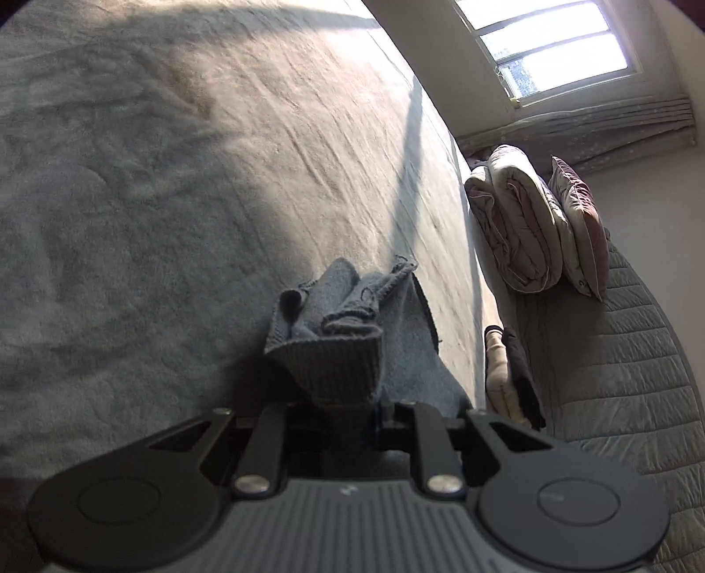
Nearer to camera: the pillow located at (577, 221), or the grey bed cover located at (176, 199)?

the grey bed cover

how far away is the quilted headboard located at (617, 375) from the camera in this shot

77.3 cm

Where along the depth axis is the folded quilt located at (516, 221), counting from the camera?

101.0 cm

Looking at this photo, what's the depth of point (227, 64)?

21.2 cm

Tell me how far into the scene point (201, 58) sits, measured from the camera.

18.5 cm

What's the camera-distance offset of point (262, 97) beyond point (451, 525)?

19.4 cm

